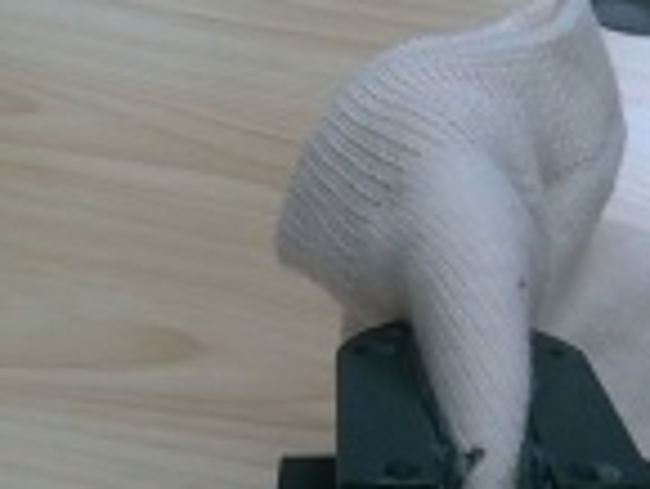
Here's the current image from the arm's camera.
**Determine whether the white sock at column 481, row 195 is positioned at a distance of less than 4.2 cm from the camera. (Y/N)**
N

